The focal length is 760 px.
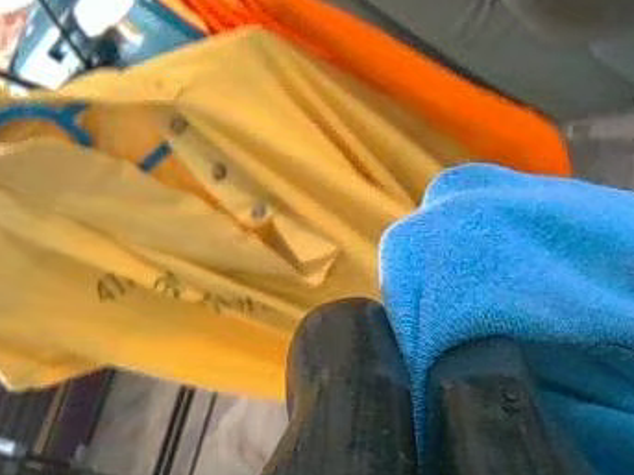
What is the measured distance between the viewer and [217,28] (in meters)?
0.637

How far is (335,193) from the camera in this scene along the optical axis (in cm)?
59.7

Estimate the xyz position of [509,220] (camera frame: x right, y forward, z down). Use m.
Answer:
(0.025, 0.096, -0.002)

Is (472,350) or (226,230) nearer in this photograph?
(472,350)

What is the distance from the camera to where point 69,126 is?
0.568 m

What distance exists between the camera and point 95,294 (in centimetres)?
63.7

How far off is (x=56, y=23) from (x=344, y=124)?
82.4cm

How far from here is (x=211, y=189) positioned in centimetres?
59.3

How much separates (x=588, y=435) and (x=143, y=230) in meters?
0.537

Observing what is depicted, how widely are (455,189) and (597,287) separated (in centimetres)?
2.5

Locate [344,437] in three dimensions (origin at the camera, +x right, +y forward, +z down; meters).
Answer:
(0.002, 0.065, 0.018)

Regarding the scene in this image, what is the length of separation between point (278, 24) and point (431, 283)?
519mm

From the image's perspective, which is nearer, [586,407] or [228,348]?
[586,407]

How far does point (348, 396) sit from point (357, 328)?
0.013 metres

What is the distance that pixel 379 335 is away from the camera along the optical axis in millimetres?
81

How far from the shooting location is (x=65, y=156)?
1.833 ft

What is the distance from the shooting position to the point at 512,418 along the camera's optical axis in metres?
0.068

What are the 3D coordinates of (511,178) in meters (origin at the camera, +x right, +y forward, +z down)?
(0.028, 0.107, -0.008)

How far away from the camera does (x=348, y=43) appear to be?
22.80 inches

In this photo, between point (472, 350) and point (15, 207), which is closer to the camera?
point (472, 350)
